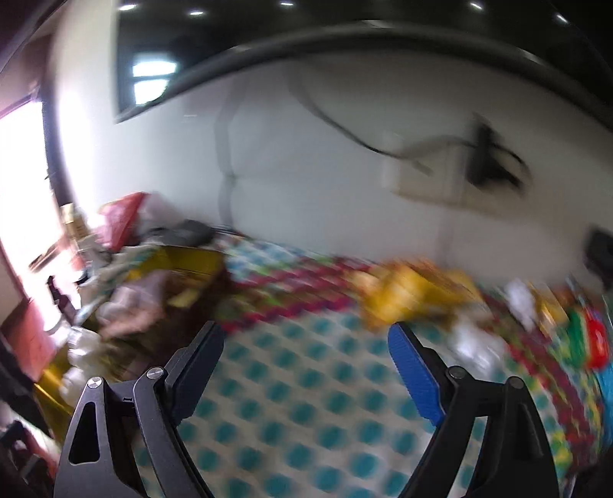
**Question:** From this vantage point, how far off is the point near <183, 260>? Answer in meters. Answer in a sentence.
**Answer:** The z-distance from the camera to the point near <183, 260> is 0.356 m.

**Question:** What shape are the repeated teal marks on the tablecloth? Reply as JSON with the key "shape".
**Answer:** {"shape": "round"}

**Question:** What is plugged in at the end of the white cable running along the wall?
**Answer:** The cable on the wall is dark, not white.

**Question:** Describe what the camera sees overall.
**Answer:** A cluttered table with a patterned cloth stands against a pale wall, with an open box of items on the left and a yellow package among other things toward the right. Two black gripper fingers reach in from the bottom, and a dark, shiny panel and a cable are on the wall. Most of the background is blurry.

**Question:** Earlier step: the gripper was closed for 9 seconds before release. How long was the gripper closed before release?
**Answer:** 9 seconds

